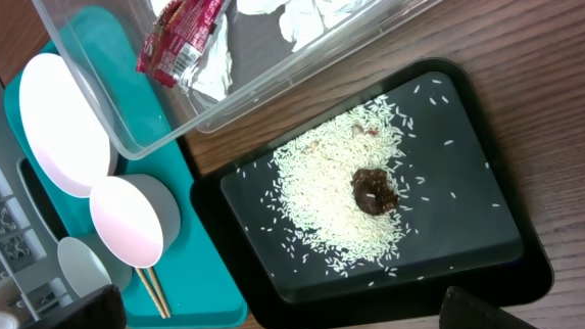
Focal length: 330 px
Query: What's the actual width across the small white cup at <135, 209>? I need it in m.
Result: 0.117
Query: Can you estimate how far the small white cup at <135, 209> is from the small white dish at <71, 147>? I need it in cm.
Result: 14.4
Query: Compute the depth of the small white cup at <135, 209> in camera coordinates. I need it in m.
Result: 0.416
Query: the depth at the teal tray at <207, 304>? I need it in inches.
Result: 17.8
